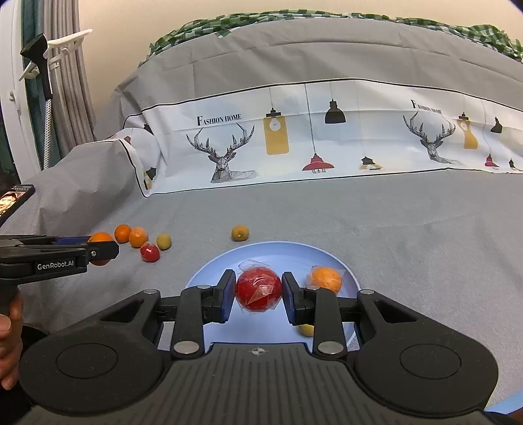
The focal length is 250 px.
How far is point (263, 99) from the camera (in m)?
0.622
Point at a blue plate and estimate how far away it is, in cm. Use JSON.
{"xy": [269, 326], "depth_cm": 24.4}
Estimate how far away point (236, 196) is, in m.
0.536
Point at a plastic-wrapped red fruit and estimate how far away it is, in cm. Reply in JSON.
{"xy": [258, 286], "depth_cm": 13.1}
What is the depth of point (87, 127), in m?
0.863
